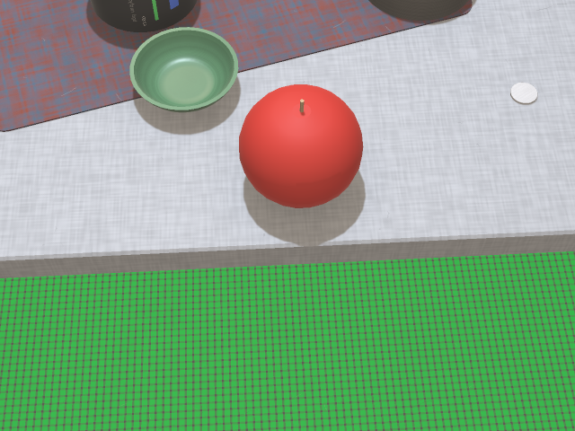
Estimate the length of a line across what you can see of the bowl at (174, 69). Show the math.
Actual size ~ 7.9 cm
Endpoints: (129, 69), (237, 69)
Apparent size = 237 - 129 = 108 px
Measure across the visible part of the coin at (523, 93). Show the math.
Actual size ~ 2.0 cm
Endpoints: (510, 93), (536, 93)
Apparent size = 536 - 510 = 26 px
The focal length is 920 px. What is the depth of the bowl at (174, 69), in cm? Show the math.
Depth = focal length * actual size / apparent size = 920 * 7.9 / 108 = 67.3 cm
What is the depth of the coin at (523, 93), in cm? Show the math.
Depth = focal length * actual size / apparent size = 920 * 2.0 / 26 = 70.8 cm
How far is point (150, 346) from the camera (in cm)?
138.8
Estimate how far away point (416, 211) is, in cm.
63.4
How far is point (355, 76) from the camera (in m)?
0.698
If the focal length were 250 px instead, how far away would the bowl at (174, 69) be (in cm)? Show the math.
Depth = focal length * actual size / apparent size = 250 * 7.9 / 108 = 18.3 cm
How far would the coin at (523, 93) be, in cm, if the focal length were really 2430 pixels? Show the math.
Depth = focal length * actual size / apparent size = 2430 * 2.0 / 26 = 186.9 cm
